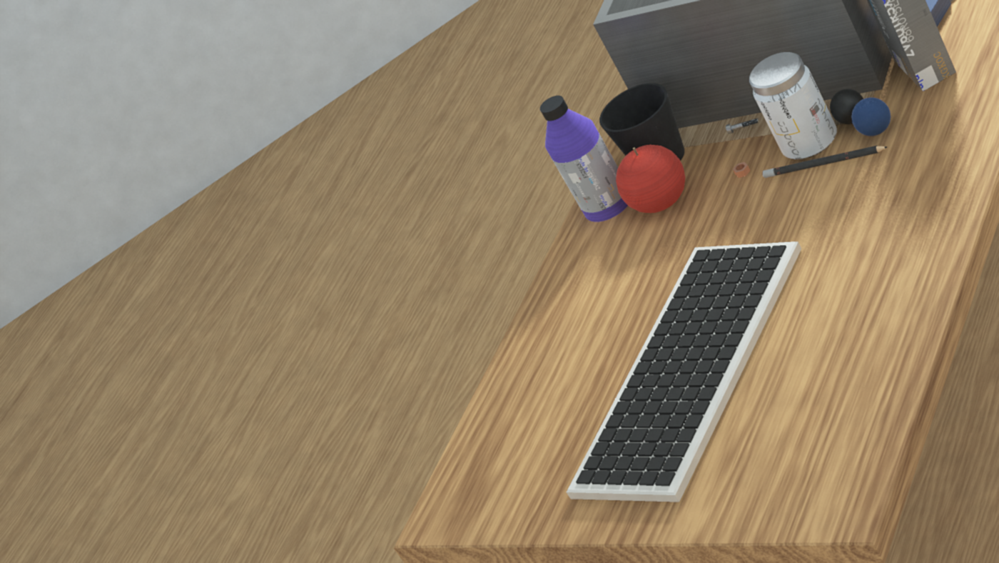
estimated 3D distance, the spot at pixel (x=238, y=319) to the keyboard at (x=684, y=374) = 7.9 ft
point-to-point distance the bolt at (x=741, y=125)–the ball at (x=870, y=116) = 0.7 ft
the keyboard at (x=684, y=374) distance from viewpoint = 7.1 ft
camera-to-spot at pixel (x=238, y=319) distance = 14.6 ft
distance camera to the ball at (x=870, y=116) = 7.6 ft
